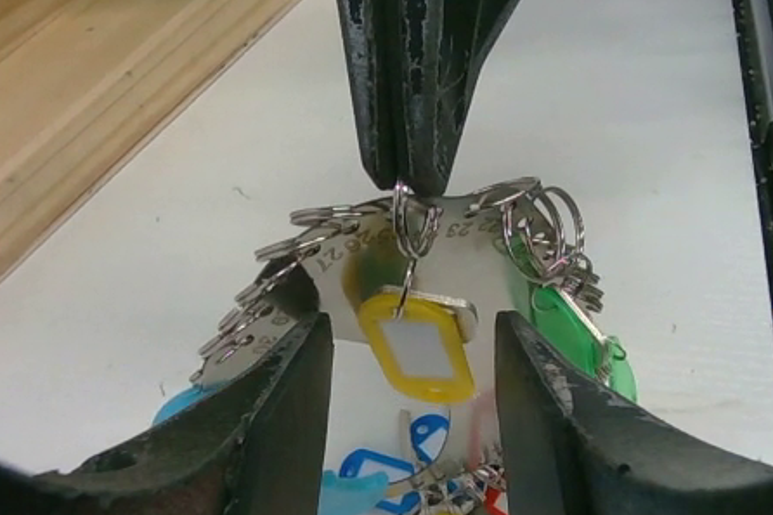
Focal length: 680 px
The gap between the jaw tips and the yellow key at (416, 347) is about 1.0 centimetres.
